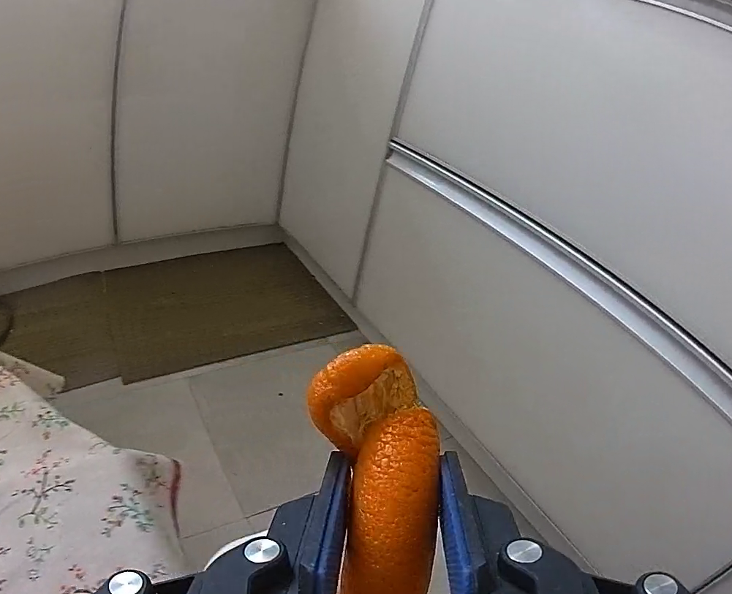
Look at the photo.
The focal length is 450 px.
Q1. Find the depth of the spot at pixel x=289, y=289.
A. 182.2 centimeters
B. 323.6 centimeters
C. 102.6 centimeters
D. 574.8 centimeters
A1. C. 102.6 centimeters

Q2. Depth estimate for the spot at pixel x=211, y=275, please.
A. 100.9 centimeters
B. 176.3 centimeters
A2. A. 100.9 centimeters

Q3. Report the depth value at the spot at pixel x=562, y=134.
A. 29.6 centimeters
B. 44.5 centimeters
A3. B. 44.5 centimeters

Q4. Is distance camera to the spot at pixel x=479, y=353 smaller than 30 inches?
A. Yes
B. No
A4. A. Yes

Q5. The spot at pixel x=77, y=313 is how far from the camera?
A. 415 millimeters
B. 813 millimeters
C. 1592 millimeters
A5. B. 813 millimeters

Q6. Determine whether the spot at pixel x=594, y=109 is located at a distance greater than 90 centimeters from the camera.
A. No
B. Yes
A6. A. No

